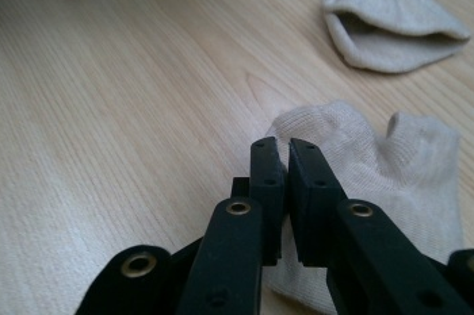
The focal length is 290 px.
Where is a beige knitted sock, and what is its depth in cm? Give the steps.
Pixel: (394, 33)
Opposite edges: (329, 31), (469, 31)
Span in the image = 469 - 329 = 140 px
Real span: about 8.7 cm
Depth = focal length * real span / span in the image = 290 * 8.7 / 140 = 18.0 cm
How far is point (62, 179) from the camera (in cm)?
12.4
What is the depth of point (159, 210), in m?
0.122
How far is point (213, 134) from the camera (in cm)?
14.3
